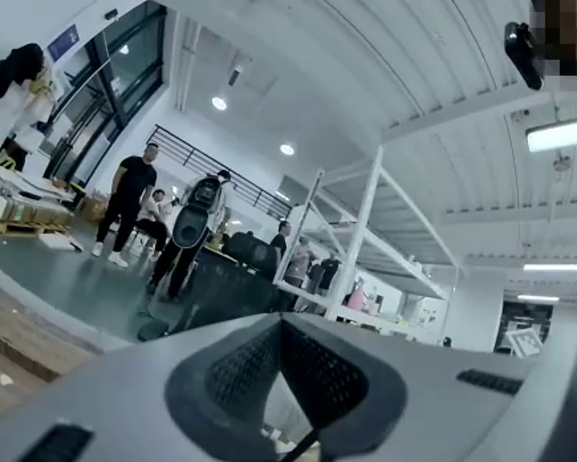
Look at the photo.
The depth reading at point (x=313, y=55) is 1.39 m.
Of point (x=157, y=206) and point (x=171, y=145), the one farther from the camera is point (x=171, y=145).
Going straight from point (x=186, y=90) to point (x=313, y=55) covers 5.66 m.
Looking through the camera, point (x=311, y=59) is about 1.40 m away.
